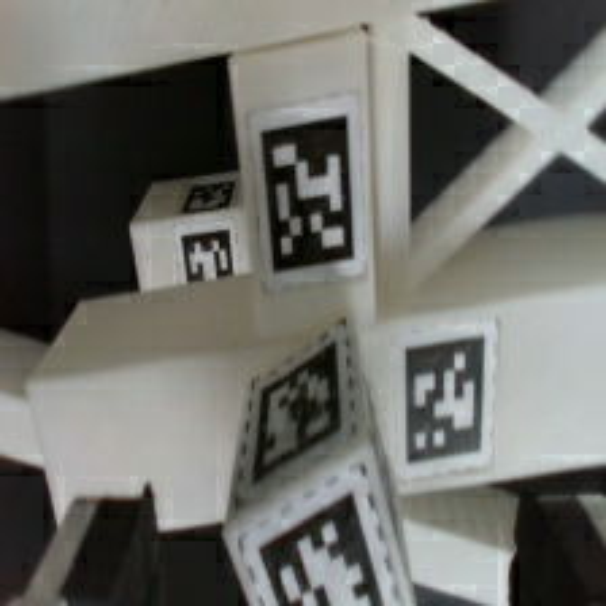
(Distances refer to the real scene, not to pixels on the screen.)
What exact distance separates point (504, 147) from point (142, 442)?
0.349 ft

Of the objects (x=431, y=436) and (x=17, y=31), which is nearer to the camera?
(x=17, y=31)

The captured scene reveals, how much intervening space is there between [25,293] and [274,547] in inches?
7.75

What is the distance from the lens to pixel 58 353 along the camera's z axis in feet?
0.392

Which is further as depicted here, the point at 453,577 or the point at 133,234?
the point at 453,577

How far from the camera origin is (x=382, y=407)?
115 millimetres

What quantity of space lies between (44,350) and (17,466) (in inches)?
1.84

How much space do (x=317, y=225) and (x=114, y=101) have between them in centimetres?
13.9

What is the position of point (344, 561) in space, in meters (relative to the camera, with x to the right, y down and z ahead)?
(0.008, 0.030, 0.086)

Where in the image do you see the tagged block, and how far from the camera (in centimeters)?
(339, 501), 8.2 centimeters

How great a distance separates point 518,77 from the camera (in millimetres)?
196

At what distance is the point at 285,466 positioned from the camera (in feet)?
0.284

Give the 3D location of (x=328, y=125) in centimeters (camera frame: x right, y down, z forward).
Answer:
(0.5, -2.2, 9.8)

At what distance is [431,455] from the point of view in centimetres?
11.8

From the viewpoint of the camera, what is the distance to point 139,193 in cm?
20.9

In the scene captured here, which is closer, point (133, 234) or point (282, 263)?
point (282, 263)

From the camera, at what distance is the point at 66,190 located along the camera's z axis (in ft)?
0.685

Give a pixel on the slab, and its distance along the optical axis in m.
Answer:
[136,380], 0.112 m

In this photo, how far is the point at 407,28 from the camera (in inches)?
3.97
